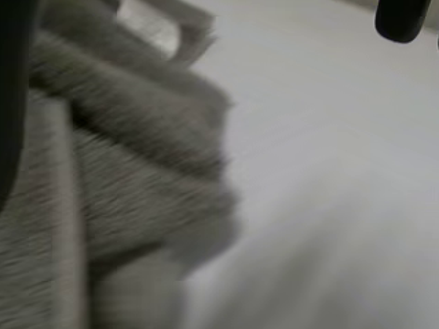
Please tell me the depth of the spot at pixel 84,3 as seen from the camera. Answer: 0.361 meters
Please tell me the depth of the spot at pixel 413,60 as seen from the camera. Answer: 0.573 meters
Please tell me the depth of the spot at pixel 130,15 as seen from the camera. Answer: 0.371 meters
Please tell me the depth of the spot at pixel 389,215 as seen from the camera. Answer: 0.380 meters
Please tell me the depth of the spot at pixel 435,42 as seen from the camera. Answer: 0.622 meters
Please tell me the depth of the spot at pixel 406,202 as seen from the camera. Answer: 0.390 meters
